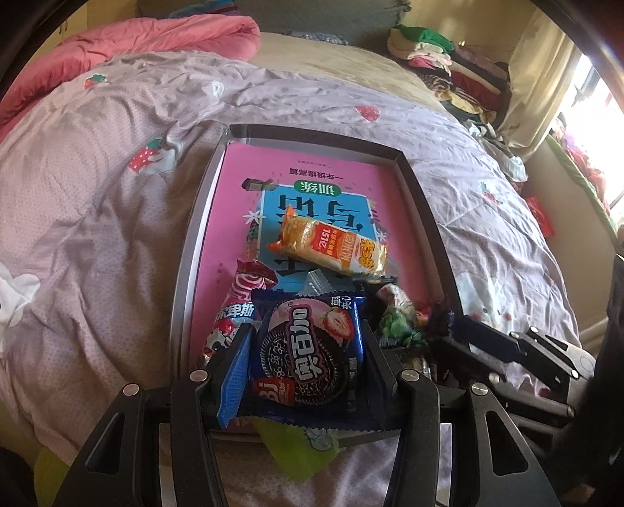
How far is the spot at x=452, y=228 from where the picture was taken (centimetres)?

26.8 centimetres

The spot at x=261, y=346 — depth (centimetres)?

10.2 centimetres

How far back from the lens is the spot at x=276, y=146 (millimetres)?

263 millimetres

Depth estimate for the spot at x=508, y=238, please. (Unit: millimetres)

286 millimetres

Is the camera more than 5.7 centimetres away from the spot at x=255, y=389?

yep

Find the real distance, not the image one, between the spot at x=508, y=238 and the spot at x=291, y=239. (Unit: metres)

0.353 metres

